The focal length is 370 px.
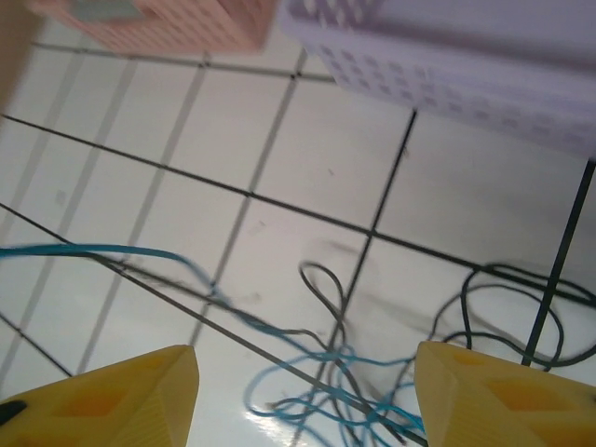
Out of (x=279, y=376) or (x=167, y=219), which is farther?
(x=167, y=219)

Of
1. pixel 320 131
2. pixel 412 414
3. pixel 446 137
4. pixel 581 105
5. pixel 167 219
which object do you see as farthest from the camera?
pixel 167 219

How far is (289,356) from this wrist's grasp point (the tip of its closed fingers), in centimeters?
15.5

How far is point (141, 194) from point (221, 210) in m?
0.093

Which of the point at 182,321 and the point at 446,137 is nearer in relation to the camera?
the point at 446,137

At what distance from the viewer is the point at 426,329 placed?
0.209 metres

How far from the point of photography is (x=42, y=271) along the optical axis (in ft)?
1.203

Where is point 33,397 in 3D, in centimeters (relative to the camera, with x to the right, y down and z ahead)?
(-4.8, 3.1, 6.7)

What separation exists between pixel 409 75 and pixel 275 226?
13.1 cm

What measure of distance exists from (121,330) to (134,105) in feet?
0.701

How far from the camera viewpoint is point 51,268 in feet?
1.188

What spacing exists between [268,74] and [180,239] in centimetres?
15.3

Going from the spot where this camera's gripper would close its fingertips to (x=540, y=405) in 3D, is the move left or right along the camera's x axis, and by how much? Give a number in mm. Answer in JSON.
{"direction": "right", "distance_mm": 42}

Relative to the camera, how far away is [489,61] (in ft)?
0.471

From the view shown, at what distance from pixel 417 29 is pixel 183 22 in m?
0.175

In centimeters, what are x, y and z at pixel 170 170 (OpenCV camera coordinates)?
(-11.2, -5.0, 32.3)

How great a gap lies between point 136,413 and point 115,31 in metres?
0.349

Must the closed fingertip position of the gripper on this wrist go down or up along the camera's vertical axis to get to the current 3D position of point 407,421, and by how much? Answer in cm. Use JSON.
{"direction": "down", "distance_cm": 7.3}

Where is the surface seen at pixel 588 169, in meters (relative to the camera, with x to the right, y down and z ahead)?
(0.153, -0.030, 0.192)

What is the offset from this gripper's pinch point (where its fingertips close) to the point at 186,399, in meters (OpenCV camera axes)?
(-0.029, 0.007, -0.006)

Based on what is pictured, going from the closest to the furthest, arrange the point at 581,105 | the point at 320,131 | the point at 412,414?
the point at 581,105
the point at 412,414
the point at 320,131

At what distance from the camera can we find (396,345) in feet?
0.702

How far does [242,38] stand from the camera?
288 mm

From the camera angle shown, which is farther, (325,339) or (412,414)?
(325,339)

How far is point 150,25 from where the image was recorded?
0.293 m

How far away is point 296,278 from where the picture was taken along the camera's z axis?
9.82 inches

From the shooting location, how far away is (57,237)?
14.54 inches
